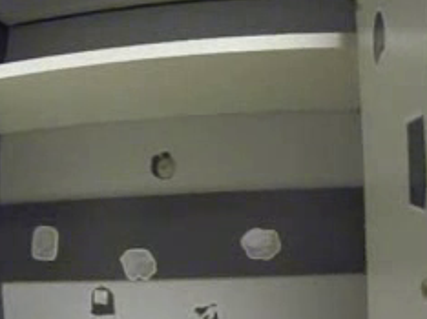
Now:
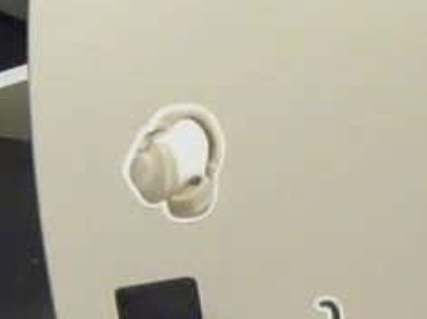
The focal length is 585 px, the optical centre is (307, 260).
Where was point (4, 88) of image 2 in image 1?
out of view
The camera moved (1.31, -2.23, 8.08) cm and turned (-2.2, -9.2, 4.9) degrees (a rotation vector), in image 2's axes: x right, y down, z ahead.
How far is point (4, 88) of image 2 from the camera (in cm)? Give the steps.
In image 1: out of view, so can't triangulate
Depth: about 41.4 cm
